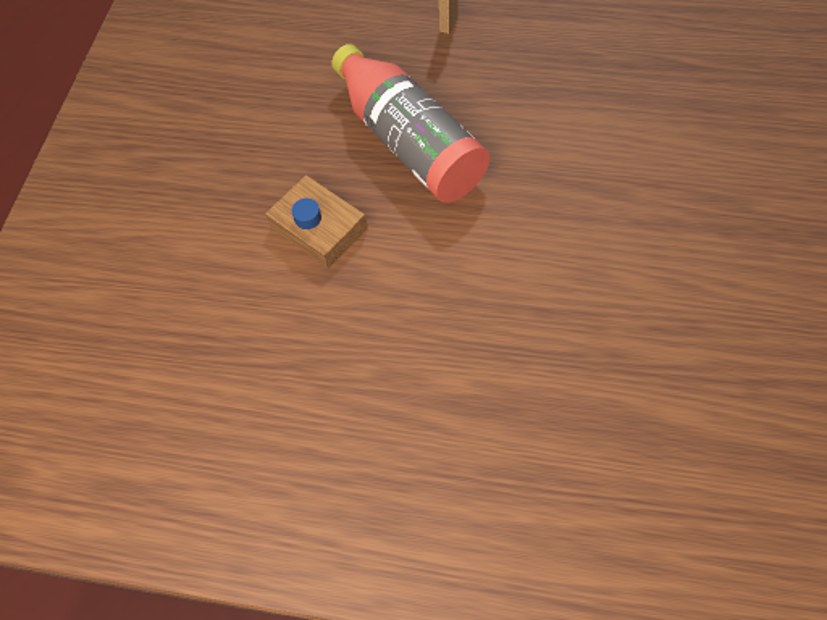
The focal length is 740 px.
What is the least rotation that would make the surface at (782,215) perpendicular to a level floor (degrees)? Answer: 90
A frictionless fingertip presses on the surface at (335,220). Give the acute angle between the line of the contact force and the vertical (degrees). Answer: 0
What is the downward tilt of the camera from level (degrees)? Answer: 63
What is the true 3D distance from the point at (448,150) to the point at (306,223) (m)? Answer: 0.13
